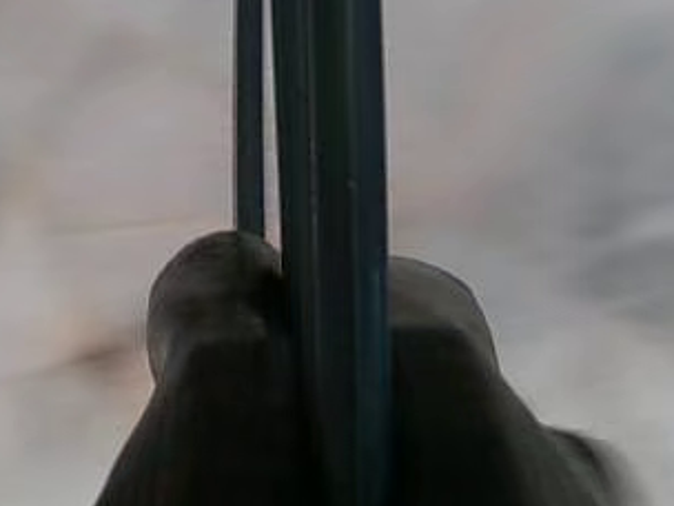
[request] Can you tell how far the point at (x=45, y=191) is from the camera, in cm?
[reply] 65 centimetres
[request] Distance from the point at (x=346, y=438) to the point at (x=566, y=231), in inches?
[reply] 24 inches
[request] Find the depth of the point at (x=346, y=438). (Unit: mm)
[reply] 62 millimetres
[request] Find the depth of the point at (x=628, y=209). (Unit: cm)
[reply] 64 centimetres
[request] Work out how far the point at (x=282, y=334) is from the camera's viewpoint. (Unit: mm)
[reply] 72 millimetres
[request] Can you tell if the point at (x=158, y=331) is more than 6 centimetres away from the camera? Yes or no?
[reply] yes
